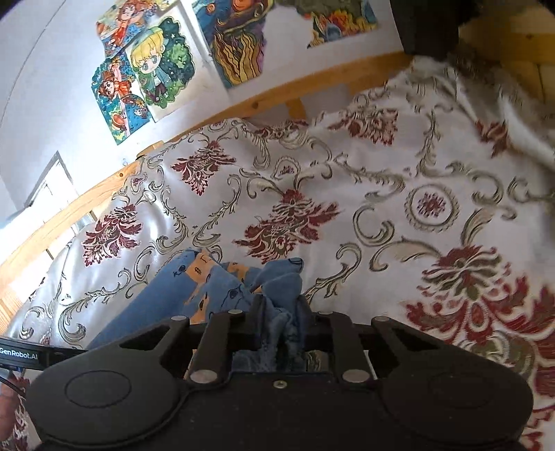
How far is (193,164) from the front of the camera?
0.54m

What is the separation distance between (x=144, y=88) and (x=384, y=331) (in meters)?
1.05

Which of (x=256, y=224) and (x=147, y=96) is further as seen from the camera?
(x=147, y=96)

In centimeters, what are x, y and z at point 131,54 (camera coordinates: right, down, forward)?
(-56.7, -70.4, 67.1)

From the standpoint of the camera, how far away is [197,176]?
1.739 feet

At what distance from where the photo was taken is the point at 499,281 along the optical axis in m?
0.14

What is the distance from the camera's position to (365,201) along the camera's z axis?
12.66 inches

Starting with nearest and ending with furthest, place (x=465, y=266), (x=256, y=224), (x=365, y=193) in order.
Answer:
(x=465, y=266), (x=365, y=193), (x=256, y=224)

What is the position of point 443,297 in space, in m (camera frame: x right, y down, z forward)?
(0.118, 0.042, 0.159)

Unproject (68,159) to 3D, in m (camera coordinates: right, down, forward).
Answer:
(-1.132, -0.430, 0.987)

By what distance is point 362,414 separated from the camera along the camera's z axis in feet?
0.14

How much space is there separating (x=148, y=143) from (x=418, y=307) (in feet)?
3.41

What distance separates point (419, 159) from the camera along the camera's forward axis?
1.124ft

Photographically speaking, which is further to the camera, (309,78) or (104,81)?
(104,81)

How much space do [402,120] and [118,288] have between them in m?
0.57

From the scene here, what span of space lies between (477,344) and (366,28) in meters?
0.82

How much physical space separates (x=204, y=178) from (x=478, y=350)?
529mm

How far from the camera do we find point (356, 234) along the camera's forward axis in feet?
0.93

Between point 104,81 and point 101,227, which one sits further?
point 104,81

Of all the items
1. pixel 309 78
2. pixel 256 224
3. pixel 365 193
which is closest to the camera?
pixel 365 193

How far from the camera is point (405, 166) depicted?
0.35 meters

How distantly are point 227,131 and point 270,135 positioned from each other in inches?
4.41

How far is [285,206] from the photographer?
43.7 centimetres
